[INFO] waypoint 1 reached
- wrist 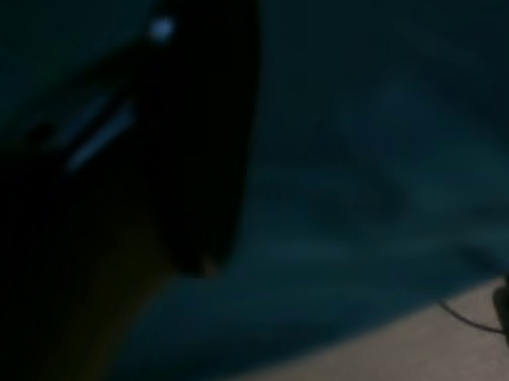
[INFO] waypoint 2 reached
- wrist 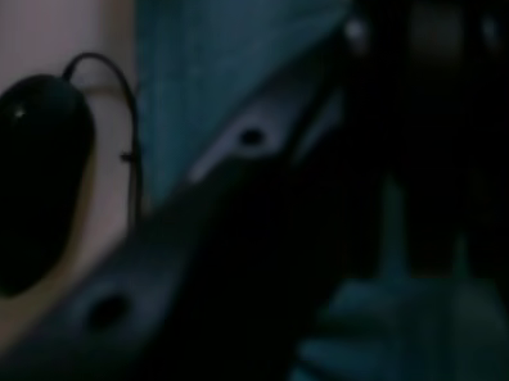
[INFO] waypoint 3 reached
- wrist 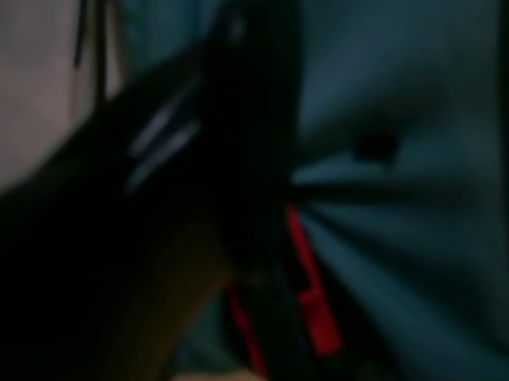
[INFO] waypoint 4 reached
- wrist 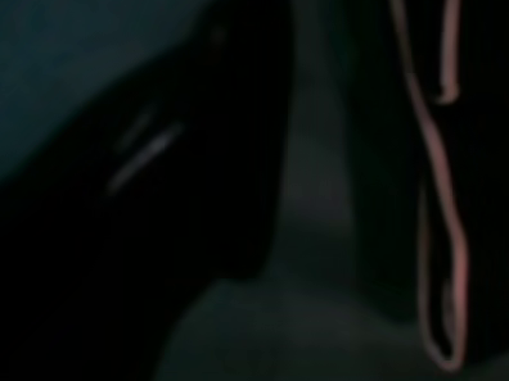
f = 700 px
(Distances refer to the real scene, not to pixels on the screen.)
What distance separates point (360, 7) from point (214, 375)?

Approximately 9.2 centimetres.

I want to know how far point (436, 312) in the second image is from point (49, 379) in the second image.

About 20.1 centimetres.

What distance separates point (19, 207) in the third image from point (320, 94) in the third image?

It's about 16.8 centimetres.

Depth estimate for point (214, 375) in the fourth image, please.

About 17.0 centimetres.

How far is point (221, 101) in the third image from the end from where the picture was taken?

Around 31.1 centimetres.

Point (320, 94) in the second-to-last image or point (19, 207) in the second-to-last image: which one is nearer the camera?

Point (19, 207) in the second-to-last image is closer.

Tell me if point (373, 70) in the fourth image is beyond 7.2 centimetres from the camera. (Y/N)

Y

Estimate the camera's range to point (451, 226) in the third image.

It's about 23.2 centimetres away.

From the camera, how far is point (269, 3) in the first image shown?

Looks like 22.0 centimetres.

